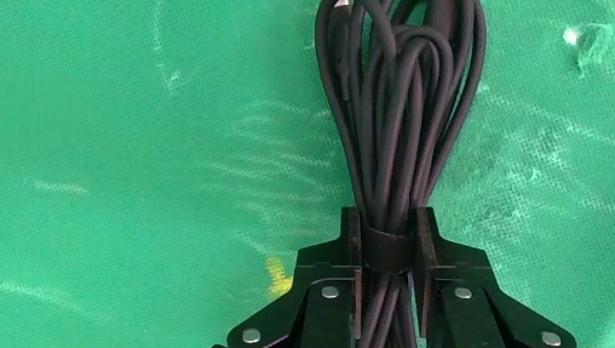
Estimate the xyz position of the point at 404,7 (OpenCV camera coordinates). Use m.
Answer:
(0.029, -0.049, 0.160)

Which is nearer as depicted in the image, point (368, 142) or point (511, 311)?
point (511, 311)

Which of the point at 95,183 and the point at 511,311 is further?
the point at 95,183

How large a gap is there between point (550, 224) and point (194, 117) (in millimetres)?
122

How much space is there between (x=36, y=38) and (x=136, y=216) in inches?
2.56

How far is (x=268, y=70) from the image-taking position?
173 millimetres

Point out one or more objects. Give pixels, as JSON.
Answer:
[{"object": "data cable", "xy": [397, 101]}]

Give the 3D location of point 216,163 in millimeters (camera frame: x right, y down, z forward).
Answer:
(-30, -3, 178)

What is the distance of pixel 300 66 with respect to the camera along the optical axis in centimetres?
17.1

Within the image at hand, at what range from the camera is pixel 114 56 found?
0.179m

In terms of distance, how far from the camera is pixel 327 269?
133 mm

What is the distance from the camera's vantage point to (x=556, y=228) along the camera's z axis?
165 millimetres

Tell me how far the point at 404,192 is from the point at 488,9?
0.208 ft

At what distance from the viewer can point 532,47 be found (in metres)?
0.161

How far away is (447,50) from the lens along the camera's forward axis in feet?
0.478

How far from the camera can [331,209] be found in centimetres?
17.5

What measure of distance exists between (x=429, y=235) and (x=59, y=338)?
139 millimetres

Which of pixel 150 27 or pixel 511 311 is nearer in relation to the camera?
pixel 511 311
